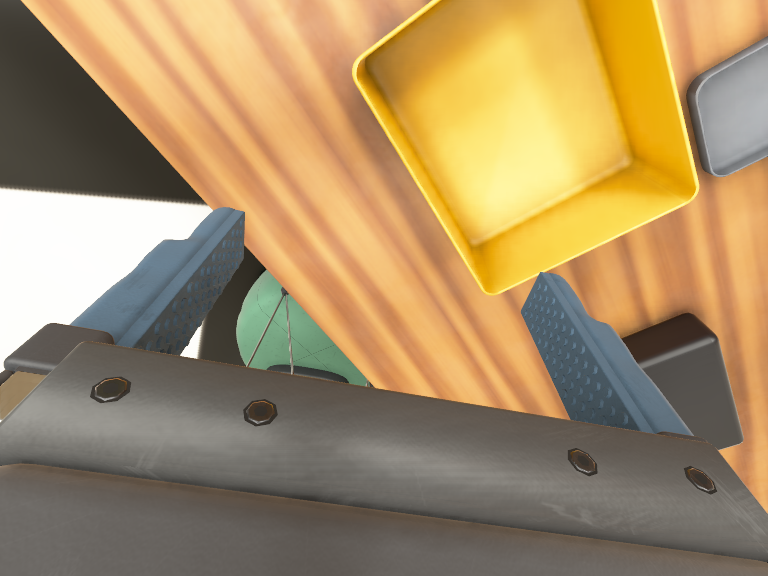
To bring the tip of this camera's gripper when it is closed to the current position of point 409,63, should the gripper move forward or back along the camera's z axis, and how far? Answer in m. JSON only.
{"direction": "forward", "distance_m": 0.193}

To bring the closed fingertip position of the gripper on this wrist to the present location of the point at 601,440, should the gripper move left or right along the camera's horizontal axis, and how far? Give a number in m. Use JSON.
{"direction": "right", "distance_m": 0.034}

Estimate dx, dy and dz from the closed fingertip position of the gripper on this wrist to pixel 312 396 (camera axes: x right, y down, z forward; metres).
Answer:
(-0.014, 0.026, -0.090)

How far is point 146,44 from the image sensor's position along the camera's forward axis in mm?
344

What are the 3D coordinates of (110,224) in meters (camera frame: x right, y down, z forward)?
(-0.898, -0.208, 1.309)

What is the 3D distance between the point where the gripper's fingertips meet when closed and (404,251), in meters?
0.30

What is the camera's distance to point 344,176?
1.322ft

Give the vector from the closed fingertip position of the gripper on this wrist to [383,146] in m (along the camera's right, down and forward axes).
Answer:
(-0.004, -0.128, 0.234)

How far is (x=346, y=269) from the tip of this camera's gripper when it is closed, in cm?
31.3

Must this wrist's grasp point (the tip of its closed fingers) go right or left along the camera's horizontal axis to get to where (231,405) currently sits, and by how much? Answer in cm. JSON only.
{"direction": "left", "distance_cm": 2.5}

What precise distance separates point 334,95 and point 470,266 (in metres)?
0.20

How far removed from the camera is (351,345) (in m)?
0.52

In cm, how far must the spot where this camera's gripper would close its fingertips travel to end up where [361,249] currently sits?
29.8

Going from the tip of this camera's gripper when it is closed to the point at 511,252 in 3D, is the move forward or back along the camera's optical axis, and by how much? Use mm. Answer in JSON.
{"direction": "forward", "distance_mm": 237}

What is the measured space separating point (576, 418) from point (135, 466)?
0.357 feet

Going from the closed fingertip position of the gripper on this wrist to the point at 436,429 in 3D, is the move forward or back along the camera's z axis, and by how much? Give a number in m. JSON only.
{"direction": "back", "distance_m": 0.090}

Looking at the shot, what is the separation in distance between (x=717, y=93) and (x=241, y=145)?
0.44m

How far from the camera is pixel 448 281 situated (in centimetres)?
46.8

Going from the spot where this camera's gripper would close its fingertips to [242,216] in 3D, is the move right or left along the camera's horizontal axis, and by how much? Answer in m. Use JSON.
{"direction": "left", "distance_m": 0.053}

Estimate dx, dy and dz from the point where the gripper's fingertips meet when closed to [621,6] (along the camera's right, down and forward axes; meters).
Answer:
(0.160, -0.185, 0.122)
